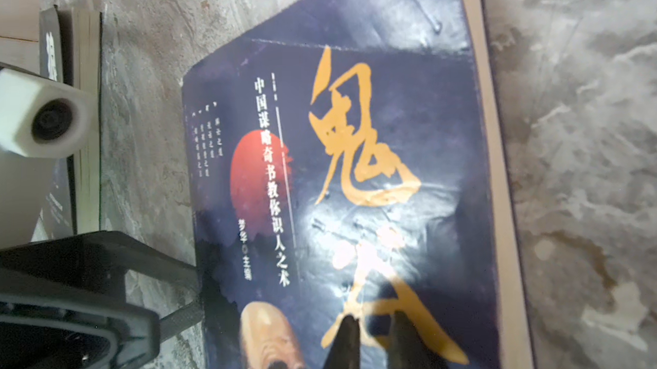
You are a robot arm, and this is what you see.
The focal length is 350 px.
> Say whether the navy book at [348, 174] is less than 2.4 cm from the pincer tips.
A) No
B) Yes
A
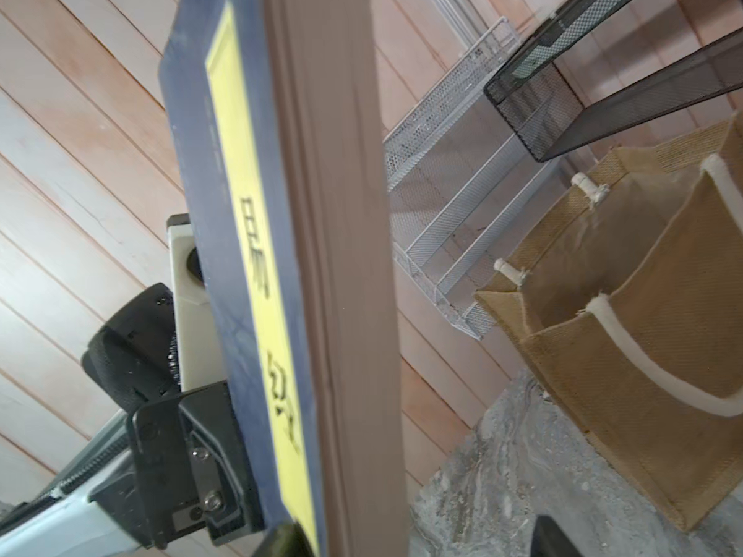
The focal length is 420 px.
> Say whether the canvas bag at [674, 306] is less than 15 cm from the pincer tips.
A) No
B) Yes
A
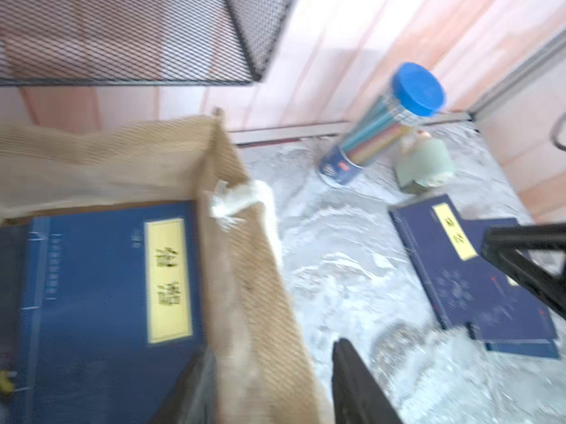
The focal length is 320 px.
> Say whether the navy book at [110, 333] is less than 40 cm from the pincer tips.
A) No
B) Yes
B
